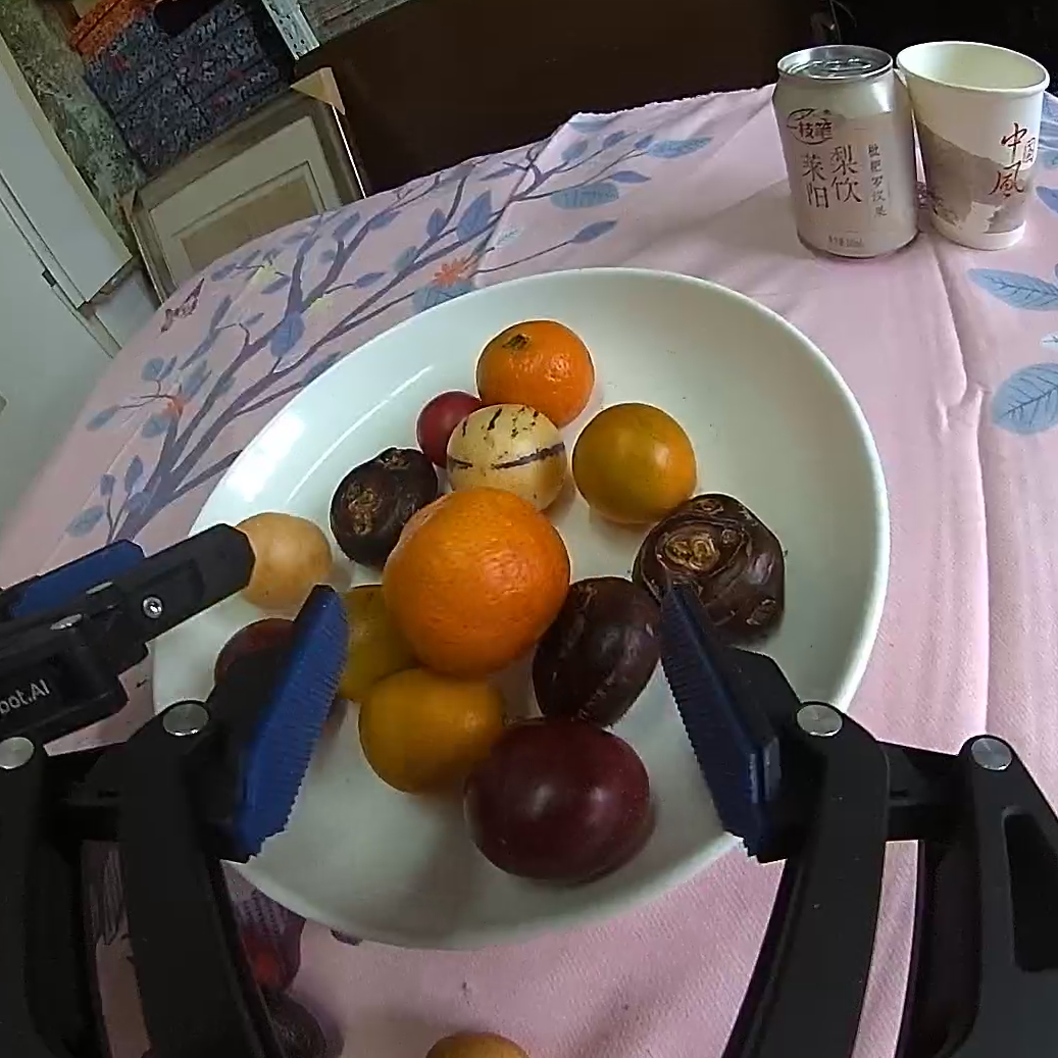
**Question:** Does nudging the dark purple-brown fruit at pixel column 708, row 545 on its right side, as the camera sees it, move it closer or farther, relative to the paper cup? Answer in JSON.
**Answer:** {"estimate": "farther"}

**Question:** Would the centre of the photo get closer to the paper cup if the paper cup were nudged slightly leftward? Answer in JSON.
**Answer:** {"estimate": "yes"}

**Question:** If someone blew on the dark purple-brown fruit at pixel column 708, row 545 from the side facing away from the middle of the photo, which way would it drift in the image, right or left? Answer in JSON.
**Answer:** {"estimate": "left"}

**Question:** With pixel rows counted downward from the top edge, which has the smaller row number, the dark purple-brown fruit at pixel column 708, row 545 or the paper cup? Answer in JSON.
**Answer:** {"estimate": "the paper cup"}

